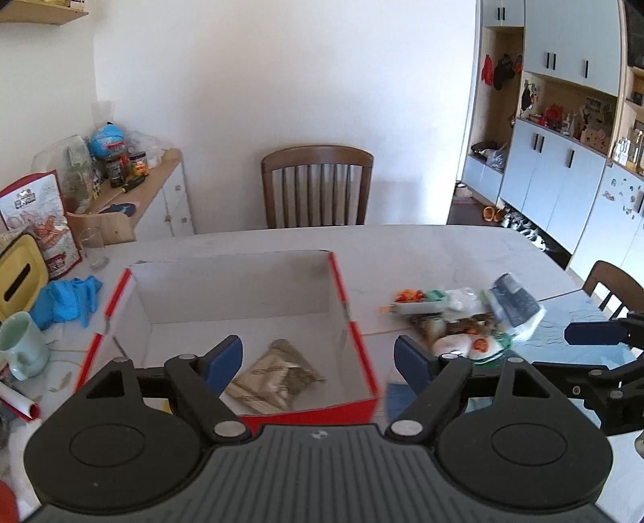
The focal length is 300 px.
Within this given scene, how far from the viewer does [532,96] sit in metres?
1.844

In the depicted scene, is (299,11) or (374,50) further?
(374,50)

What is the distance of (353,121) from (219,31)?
665mm

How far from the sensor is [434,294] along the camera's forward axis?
458mm

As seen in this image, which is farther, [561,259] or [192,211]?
[561,259]

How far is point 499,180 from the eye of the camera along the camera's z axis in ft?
7.923

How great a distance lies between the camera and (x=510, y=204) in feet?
7.822

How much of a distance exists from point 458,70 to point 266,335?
4.537 feet

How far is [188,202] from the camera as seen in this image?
120.8 cm

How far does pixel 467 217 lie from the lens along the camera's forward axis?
249.6 cm

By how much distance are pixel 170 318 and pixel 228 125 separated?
0.922 m

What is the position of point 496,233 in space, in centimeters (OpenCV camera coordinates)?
(45.8, -9.0, 67.7)

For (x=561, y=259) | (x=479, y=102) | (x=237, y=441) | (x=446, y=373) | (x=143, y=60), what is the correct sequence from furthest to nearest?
(x=479, y=102) → (x=561, y=259) → (x=143, y=60) → (x=446, y=373) → (x=237, y=441)

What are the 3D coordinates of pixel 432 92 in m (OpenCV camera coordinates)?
(0.505, -0.783, 1.110)

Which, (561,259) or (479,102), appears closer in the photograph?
(561,259)

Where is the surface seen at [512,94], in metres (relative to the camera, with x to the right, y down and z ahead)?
(1.965, -1.756, 2.196)

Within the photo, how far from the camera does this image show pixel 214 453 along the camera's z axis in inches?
1.94

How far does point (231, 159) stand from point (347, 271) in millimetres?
862

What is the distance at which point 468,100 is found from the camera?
3.771 feet

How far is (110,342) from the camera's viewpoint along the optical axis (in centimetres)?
27.4

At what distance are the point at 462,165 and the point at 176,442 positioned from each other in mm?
3477

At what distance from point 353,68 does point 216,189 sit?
76.3 centimetres

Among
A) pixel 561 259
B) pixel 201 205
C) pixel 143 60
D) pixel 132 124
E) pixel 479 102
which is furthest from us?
pixel 479 102
